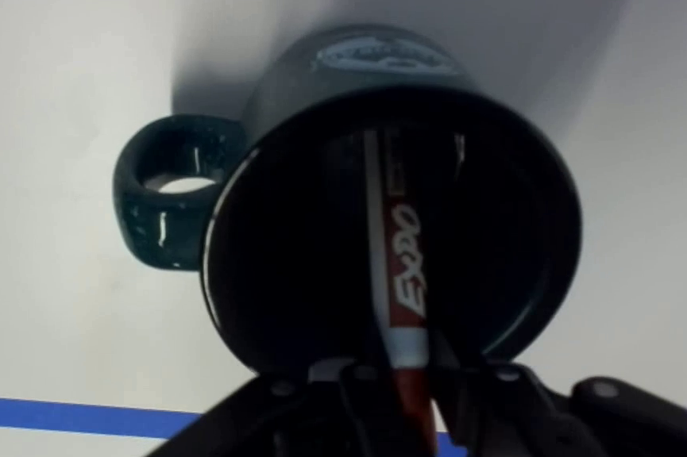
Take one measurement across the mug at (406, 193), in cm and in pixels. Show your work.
Actual size: about 12.2 cm
Edge pixels: (116, 209), (573, 184)
Size in pixels = sqrt((573 - 116)^2 + (209 - 184)^2) = 458 px
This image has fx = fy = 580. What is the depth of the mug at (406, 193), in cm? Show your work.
Distance = focal length * actual size / size in pixels = 580 * 12.2 / 458 = 15.4 cm
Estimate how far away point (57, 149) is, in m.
0.234
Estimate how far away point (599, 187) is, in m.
0.244
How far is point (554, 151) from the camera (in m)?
0.140
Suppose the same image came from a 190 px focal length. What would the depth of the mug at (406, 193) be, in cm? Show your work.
Distance = focal length * actual size / size in pixels = 190 * 12.2 / 458 = 5.1 cm
